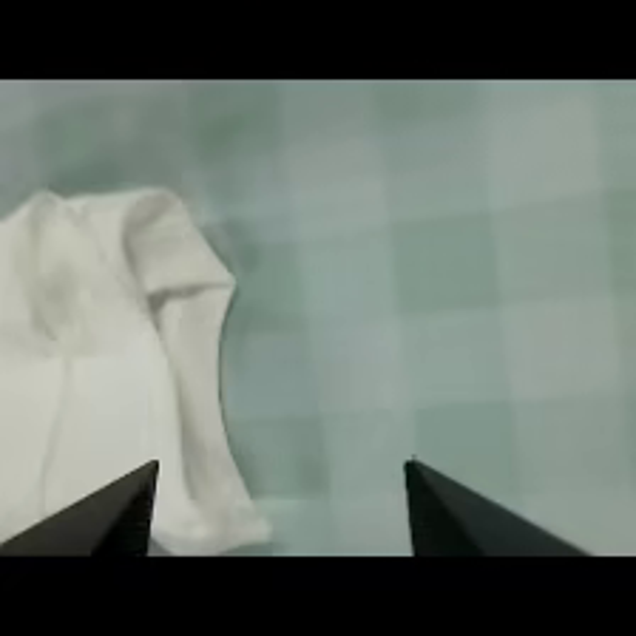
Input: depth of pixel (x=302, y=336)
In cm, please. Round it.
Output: ~29 centimeters
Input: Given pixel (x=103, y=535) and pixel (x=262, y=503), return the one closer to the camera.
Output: pixel (x=103, y=535)
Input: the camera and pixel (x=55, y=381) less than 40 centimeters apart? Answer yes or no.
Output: yes
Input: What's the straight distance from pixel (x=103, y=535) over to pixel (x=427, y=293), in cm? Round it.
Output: ~17 centimeters
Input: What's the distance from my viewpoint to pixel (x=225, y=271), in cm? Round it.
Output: ~29 centimeters
